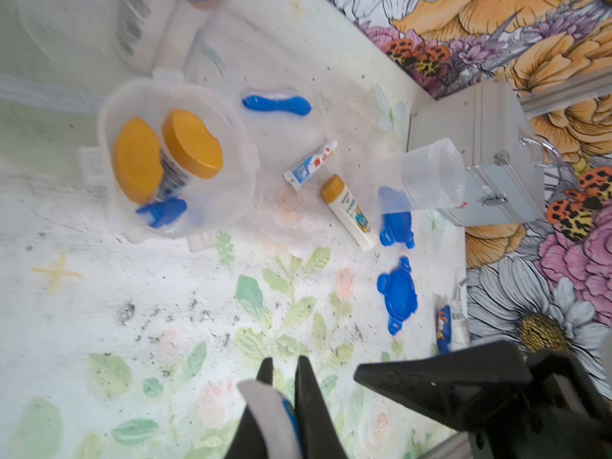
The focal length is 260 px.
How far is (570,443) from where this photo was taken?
0.124 metres

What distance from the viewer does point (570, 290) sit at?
24.25 inches

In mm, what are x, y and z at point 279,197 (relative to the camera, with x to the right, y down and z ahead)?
(-36, -40, 342)

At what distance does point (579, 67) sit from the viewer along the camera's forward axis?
0.598m

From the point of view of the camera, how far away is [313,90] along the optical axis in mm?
398

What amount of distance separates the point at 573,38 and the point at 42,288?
875 mm

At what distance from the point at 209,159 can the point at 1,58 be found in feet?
0.621

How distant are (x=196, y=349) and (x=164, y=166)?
7.19 inches

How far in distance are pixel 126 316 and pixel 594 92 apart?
932 millimetres

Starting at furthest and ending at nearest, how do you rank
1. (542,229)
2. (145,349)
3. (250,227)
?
1. (542,229)
2. (250,227)
3. (145,349)

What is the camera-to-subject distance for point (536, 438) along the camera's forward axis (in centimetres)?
14.2

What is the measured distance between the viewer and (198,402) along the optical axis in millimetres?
258

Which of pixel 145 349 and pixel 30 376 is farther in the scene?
pixel 145 349

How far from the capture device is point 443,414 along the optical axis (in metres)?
0.175

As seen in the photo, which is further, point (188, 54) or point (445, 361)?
point (188, 54)

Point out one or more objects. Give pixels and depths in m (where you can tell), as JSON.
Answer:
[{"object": "blue toothbrush", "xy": [162, 211], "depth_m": 0.159}, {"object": "clear cup", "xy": [104, 129]}]

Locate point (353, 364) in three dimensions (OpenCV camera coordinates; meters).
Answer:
(0.069, 0.190, 0.410)

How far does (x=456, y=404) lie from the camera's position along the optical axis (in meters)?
0.170
